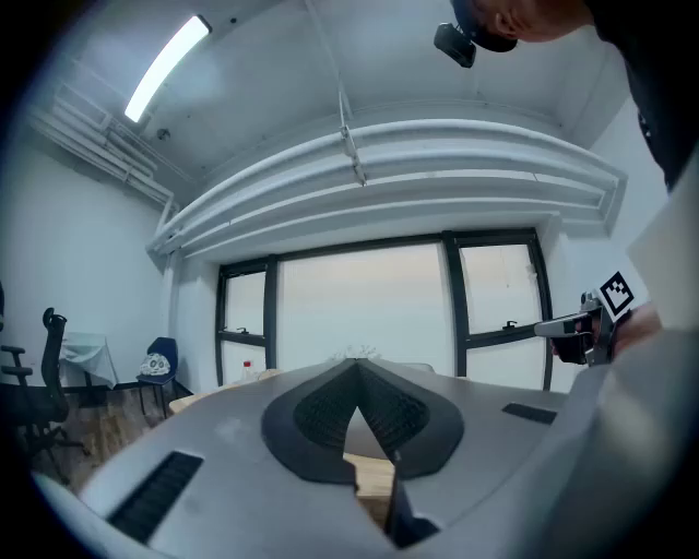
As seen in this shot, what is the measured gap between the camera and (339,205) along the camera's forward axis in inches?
47.31

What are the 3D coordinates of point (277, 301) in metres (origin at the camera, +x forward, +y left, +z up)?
(1.534, 0.723, -0.225)

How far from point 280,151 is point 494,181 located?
199.5 centimetres

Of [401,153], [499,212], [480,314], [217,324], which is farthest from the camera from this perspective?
[217,324]

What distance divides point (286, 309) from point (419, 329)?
1184 mm

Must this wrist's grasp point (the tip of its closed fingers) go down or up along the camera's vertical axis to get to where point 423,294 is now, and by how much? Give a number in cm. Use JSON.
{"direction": "down", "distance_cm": 6.6}

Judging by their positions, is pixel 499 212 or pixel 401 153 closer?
pixel 401 153

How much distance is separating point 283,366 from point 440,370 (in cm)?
136.9

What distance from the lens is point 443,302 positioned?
118.0cm

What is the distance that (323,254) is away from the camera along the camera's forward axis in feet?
4.92

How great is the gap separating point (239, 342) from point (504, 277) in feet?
8.54

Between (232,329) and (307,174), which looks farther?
(232,329)

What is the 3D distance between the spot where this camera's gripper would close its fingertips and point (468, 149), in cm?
119.5

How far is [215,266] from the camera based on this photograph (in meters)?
1.73

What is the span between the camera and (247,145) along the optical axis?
1493 millimetres

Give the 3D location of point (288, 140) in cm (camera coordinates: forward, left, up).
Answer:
(142.4, 68.5, 151.8)

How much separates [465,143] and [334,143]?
2.557ft

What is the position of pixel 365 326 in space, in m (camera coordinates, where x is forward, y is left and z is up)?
(1.291, -0.109, -0.385)

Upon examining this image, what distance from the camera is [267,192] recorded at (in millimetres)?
997

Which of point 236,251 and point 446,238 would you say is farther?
point 236,251

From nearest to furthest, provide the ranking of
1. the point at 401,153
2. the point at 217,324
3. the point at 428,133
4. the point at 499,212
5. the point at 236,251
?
1. the point at 428,133
2. the point at 401,153
3. the point at 499,212
4. the point at 236,251
5. the point at 217,324

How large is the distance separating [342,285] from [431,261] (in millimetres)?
771

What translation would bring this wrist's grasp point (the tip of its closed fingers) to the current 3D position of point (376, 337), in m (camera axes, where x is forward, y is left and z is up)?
(1.143, -0.185, -0.412)

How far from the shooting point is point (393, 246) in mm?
1343

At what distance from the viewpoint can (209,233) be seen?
1.41 metres

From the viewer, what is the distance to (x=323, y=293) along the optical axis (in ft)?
4.70

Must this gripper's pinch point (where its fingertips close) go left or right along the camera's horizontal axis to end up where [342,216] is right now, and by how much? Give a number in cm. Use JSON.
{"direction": "left", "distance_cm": 7.7}
